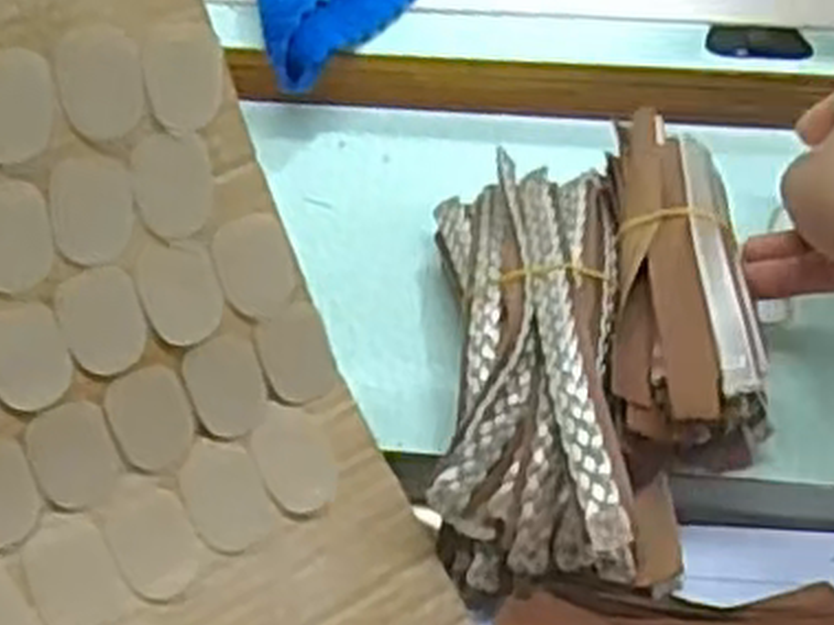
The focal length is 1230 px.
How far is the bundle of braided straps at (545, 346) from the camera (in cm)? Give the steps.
Edge pixels: (500, 149), (528, 579)
Actual span ≈ 15.9 cm
Span in the image = √((528 - 500)² + (579 - 149)²) = 431 px
Distance = focal length · actual span / span in the image = 1230 · 15.9 / 431 = 45.4 cm
